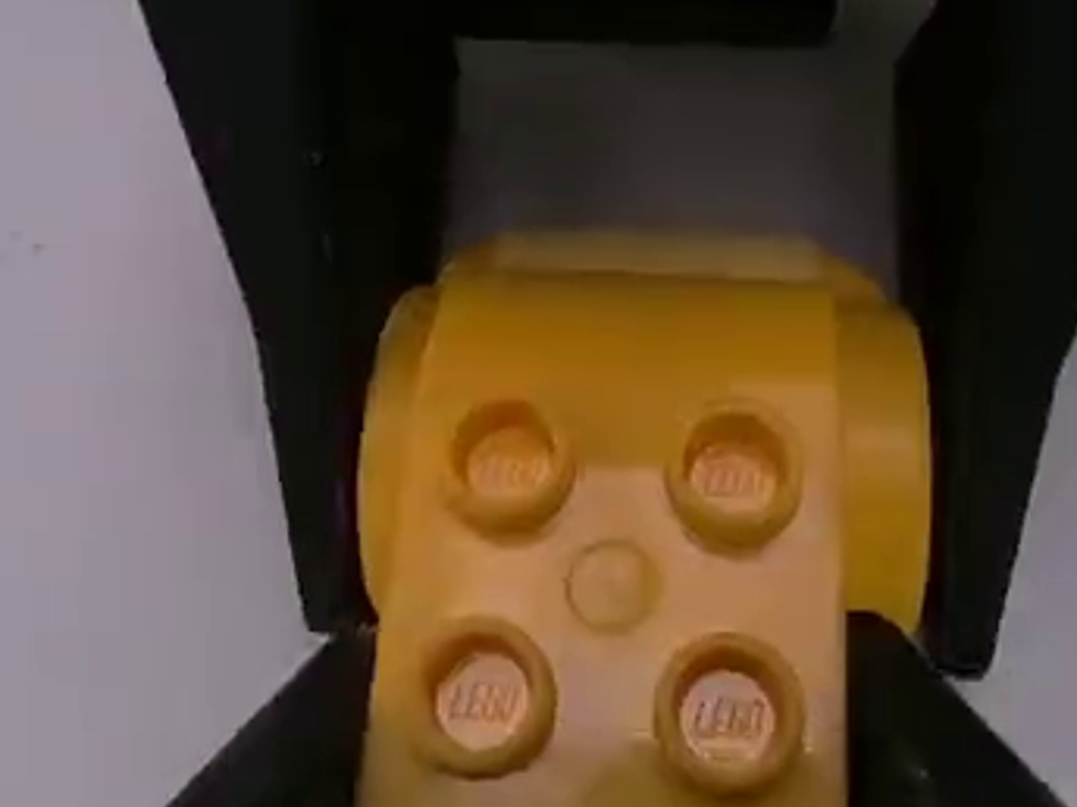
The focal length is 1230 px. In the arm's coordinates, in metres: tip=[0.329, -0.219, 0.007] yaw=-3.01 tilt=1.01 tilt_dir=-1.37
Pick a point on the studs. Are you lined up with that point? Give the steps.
Studs: pixel (734, 717)
Spot straight below the gripper: (612, 686)
Error right in the image ≈ 0.011 m
Error up in the image ≈ -0.004 m
Image right, in the arm's axes = (cos(yaw), sin(yaw)) = (cos(-3.01), sin(-3.01)) = (-0.991, -0.131)
Image up, in the arm's axes = (-sin(yaw), cos(yaw)) = (0.131, -0.991)
Move = error right * image right + error up * image up = 0.011 * (-0.991, -0.131) + (-0.004) * (0.131, -0.991) = (-0.011, 0.003) m
Target = tip + move = (0.329, -0.219) + (-0.011, 0.003) = (0.318, -0.216) m
Distance to move = sqrt((-0.011)^2 + 0.003^2) = 0.011 m
Lined up (within 0.02 m)? 0.011 < 0.02, so yes
